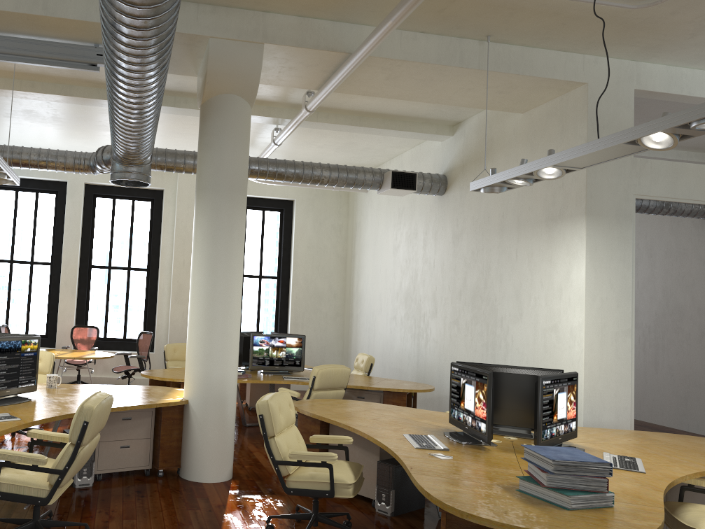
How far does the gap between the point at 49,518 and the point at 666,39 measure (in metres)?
6.96

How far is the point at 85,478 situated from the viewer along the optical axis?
5112mm

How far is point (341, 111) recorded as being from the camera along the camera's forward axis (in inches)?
346

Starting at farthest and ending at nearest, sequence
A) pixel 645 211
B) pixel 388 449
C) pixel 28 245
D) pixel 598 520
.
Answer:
1. pixel 28 245
2. pixel 645 211
3. pixel 388 449
4. pixel 598 520

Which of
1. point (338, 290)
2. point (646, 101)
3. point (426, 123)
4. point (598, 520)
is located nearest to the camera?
point (598, 520)

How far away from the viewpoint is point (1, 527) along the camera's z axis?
158 inches

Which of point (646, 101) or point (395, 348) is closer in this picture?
point (646, 101)

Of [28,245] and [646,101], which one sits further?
[28,245]

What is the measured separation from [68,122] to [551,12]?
697 cm

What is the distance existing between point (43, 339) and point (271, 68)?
25.8 feet

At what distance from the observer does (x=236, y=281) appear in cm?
590

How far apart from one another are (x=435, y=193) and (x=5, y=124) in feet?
22.7

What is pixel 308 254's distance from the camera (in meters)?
13.0

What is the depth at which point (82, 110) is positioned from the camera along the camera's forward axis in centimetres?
861

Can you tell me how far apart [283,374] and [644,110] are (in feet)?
19.0

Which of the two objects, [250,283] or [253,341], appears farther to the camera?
[250,283]

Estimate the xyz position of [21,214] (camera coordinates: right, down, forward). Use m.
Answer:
(-9.32, -1.43, 16.26)

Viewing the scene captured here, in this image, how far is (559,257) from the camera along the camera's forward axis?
7.21 metres

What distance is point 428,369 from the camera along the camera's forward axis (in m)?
9.73

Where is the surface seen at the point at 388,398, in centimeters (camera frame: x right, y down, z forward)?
(44, 170, 809)

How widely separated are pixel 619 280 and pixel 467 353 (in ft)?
7.77

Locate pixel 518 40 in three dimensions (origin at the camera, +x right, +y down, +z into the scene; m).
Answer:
(1.61, -2.23, 6.60)

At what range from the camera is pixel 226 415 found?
5.77m
